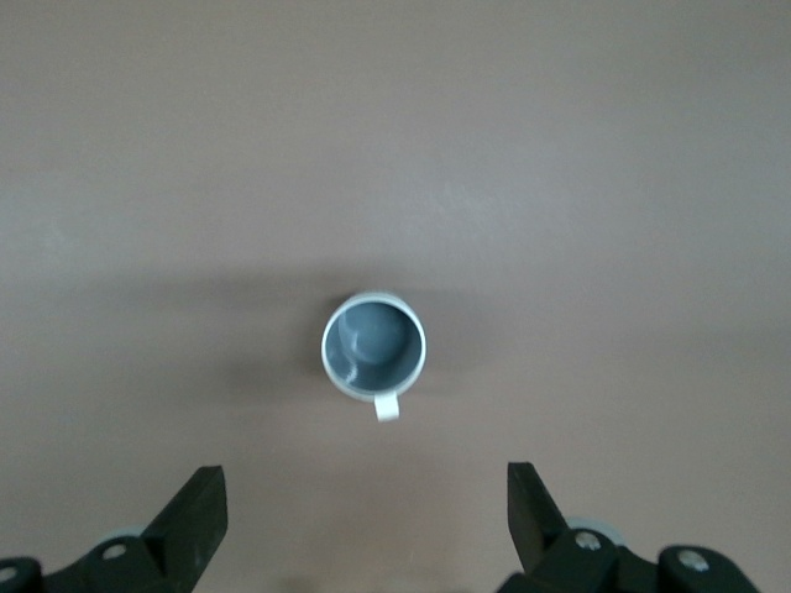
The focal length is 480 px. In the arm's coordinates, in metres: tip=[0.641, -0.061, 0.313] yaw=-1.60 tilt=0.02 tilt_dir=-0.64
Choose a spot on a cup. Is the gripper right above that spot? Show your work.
Cup: pixel (372, 346)
Spot straight below the gripper: (380, 330)
Gap right in the picture: about -0.008 m
Gap up in the picture: about -0.016 m
Picture right, in the arm's axes = (cos(yaw), sin(yaw)) = (cos(-1.60), sin(-1.60)) = (-0.029, -1.000)
Picture up, in the arm's axes = (-sin(yaw), cos(yaw)) = (1.000, -0.029)
Move = gap right * picture right + gap up * picture up = -0.008 * (-0.029, -1.000) + (-0.016) * (1.000, -0.029) = (-0.016, 0.008) m
New position = tip + move = (0.641, -0.061) + (-0.016, 0.008) = (0.625, -0.053) m
Length of the move = sqrt((-0.016)^2 + 0.008^2) = 0.018 m
Lined up (within 0.02 m)? 0.018 < 0.02, so yes
